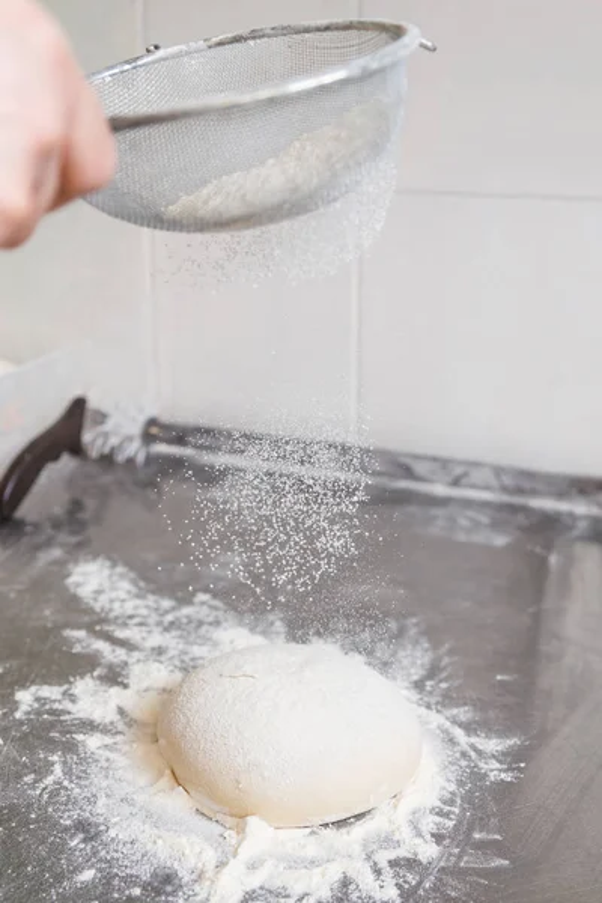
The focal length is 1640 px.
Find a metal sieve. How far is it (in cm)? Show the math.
Location: (253, 124)
Opposite edges: (88, 199), (434, 48)
Apparent size = √((434 − 88)² + (199 − 48)²) = 378 px
True size ≈ 23.2 cm
Depth = focal length × true size ÷ apparent size = 1640 × 23.2 ÷ 378 = 100.7 cm
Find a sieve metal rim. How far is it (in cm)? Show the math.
Location: (276, 89)
Opposite edges: (92, 83), (420, 38)
Apparent size = √((420 − 92)² + (83 − 38)²) = 331 px
True size ≈ 19.2 cm
Depth = focal length × true size ÷ apparent size = 1640 × 19.2 ÷ 331 = 95.1 cm
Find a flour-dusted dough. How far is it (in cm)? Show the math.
Location: (288, 735)
Opposite edges: (158, 732), (420, 741)
Apparent size = √((420 − 158)² + (741 − 732)²) = 262 px
True size ≈ 16.4 cm
Depth = focal length × true size ÷ apparent size = 1640 × 16.4 ÷ 262 = 102.7 cm
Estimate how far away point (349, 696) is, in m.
1.048
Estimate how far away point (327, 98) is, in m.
0.985
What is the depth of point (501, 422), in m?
1.367
